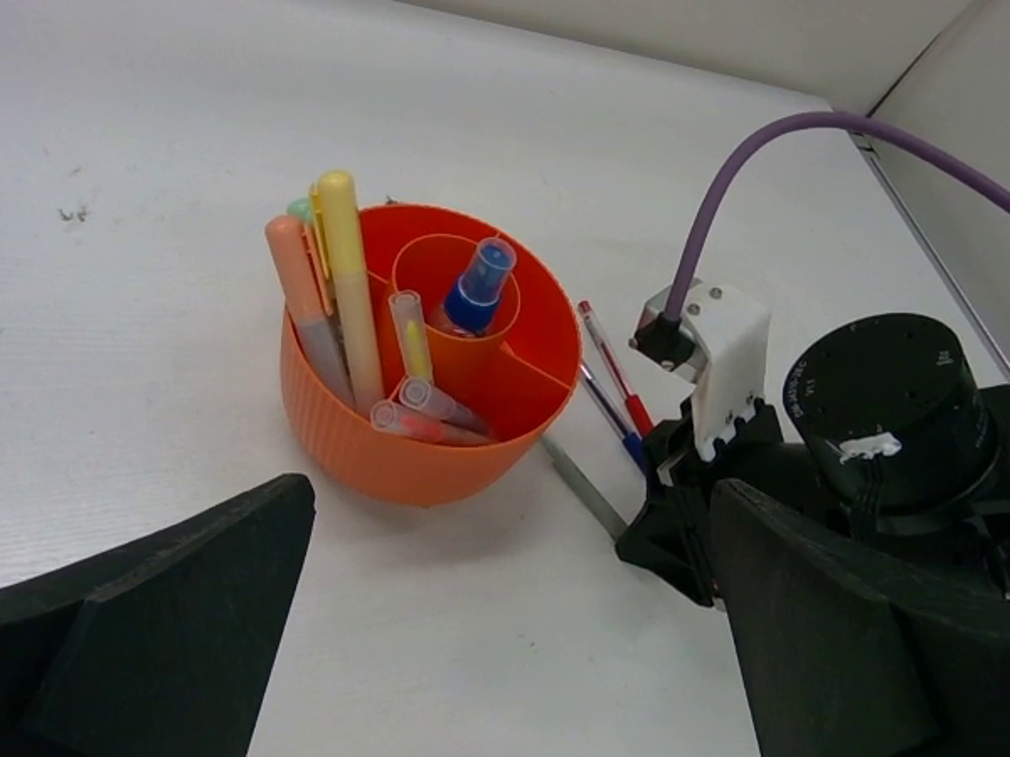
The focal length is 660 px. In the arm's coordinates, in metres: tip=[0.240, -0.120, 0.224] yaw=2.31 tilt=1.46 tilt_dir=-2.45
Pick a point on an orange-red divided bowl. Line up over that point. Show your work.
Orange-red divided bowl: at (514, 374)
Spot straight below the gripper: (355, 667)
Gap right in the picture ≈ 0.047 m
Gap up in the picture ≈ 0.127 m
Picture right, in the arm's axes = (cos(yaw), sin(yaw)) = (cos(2.31), sin(2.31)) = (-0.674, 0.739)
Picture up, in the arm's axes = (-sin(yaw), cos(yaw)) = (-0.739, -0.674)
Move = gap right * picture right + gap up * picture up = 0.047 * (-0.674, 0.739) + 0.127 * (-0.739, -0.674) = (-0.126, -0.051) m
Goal = tip + move = (0.240, -0.120) + (-0.126, -0.051) = (0.114, -0.171) m
Distance to move = sqrt((-0.126)^2 + (-0.051)^2) = 0.136 m
Lined up before the move (within 0.02 m)? 0.136 >= 0.02, so no
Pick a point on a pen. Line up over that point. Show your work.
Pen: at (633, 404)
Spot straight below the gripper: (355, 667)
Gap right in the picture ≈ 0.163 m
Gap up in the picture ≈ 0.184 m
Picture right, in the arm's axes = (cos(yaw), sin(yaw)) = (cos(2.31), sin(2.31)) = (-0.674, 0.739)
Picture up, in the arm's axes = (-sin(yaw), cos(yaw)) = (-0.739, -0.674)
Move = gap right * picture right + gap up * picture up = 0.163 * (-0.674, 0.739) + 0.184 * (-0.739, -0.674) = (-0.246, -0.004) m
Goal = tip + move = (0.240, -0.120) + (-0.246, -0.004) = (-0.006, -0.124) m
Distance to move = sqrt((-0.246)^2 + (-0.004)^2) = 0.246 m
Lined up before the move (within 0.02 m)? 0.246 >= 0.02, so no
